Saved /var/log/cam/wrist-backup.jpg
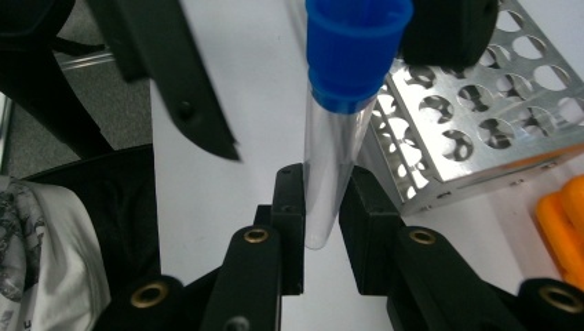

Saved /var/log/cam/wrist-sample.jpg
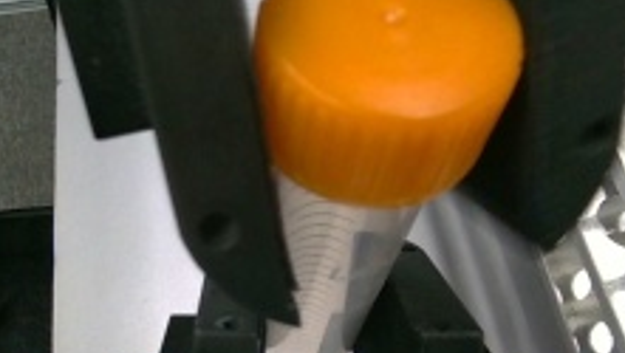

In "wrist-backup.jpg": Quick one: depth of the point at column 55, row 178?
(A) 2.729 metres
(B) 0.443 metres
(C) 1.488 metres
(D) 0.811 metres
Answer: B
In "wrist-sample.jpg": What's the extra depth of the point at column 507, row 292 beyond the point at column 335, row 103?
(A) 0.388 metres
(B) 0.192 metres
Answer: B
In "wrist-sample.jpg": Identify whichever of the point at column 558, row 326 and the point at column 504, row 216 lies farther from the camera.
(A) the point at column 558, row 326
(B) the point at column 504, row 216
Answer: A
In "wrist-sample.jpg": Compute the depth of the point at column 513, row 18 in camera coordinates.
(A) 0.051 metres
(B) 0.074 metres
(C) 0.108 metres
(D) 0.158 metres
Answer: A
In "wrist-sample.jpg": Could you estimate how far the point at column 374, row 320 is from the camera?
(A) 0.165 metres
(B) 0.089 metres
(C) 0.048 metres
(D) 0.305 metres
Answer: B
